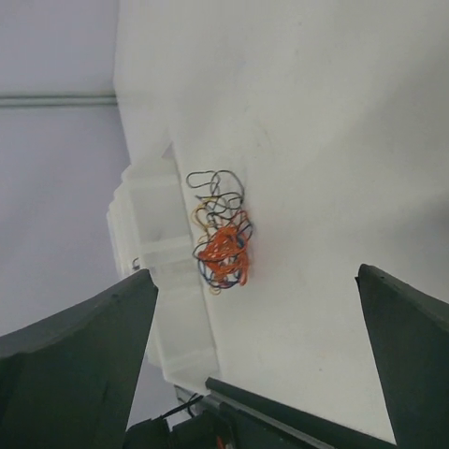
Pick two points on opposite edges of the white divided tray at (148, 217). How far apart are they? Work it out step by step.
Physical span ≈ 31.2 cm
Opposite edges: (136, 164), (182, 386)
Span in the image = √((182 − 136)² + (386 − 164)²) = 227 px
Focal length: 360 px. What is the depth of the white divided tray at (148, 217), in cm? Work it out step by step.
Depth = focal length × physical span ÷ span in the image = 360 × 31.2 ÷ 227 = 49.5 cm
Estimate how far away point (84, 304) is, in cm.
10.2
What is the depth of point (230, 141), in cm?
36.1
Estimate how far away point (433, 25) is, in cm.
16.6
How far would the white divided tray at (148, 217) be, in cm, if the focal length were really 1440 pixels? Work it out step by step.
Depth = focal length × physical span ÷ span in the image = 1440 × 31.2 ÷ 227 = 197.9 cm
